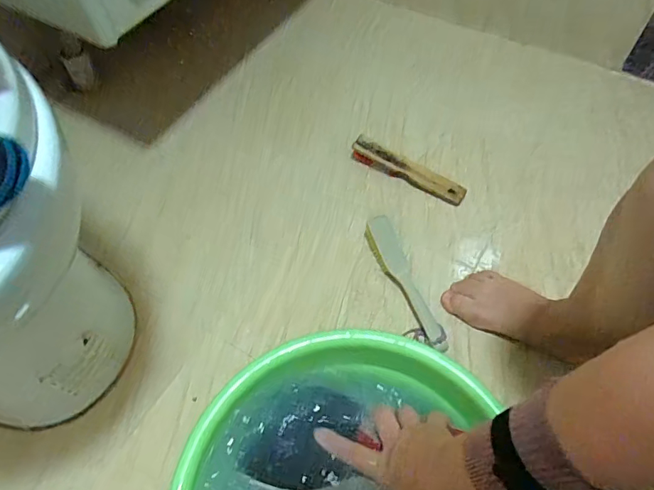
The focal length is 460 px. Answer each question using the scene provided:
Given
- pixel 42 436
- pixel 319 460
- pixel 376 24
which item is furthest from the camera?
pixel 376 24

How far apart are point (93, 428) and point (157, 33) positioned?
70.7 cm

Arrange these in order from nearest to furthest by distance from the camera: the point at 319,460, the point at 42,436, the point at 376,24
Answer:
1. the point at 319,460
2. the point at 42,436
3. the point at 376,24

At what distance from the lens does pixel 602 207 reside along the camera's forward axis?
0.788m

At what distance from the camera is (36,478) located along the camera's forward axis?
0.567 metres

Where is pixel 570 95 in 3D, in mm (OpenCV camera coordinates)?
(489, -300, 918)

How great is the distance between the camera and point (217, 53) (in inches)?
36.92

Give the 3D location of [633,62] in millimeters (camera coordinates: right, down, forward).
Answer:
(635, -378, 950)

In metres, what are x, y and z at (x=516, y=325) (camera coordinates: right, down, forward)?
(0.266, 0.113, 0.642)

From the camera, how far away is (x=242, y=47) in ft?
3.074

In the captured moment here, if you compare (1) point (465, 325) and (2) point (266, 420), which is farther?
(1) point (465, 325)

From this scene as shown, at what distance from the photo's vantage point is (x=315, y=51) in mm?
974

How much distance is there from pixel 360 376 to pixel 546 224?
428 millimetres

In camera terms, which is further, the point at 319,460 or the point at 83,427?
the point at 83,427

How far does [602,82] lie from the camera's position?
3.016ft

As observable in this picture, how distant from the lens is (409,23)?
3.069 feet

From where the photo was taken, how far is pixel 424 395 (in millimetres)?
544

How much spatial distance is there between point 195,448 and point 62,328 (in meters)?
0.214

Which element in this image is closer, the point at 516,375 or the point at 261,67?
the point at 516,375

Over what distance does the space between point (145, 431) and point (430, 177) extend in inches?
23.30

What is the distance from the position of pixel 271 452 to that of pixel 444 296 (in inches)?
13.39

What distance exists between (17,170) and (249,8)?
27.54 inches

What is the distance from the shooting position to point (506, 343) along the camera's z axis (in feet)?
2.141
